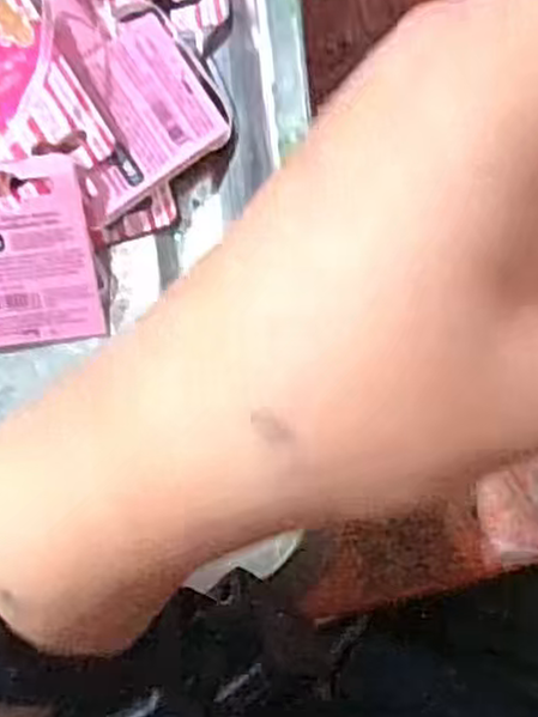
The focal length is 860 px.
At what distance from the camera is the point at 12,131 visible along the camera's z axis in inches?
11.61

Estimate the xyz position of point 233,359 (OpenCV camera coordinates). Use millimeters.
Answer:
(-5, 1, 134)

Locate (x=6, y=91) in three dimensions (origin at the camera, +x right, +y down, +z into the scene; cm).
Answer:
(-8.4, -8.3, 29.5)

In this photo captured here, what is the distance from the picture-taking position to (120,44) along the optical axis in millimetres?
301

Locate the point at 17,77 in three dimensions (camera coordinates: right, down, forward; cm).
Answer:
(-8.0, -8.7, 29.4)

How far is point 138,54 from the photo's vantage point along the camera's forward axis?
11.86 inches

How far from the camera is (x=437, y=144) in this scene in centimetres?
11.7

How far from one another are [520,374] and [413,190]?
0.103 ft

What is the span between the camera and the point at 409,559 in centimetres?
29.9

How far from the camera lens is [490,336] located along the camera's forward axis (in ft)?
0.408

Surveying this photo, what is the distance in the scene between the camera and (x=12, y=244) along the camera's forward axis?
11.68 inches

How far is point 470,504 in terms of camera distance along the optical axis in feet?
0.981

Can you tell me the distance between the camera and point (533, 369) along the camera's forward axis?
12.7cm
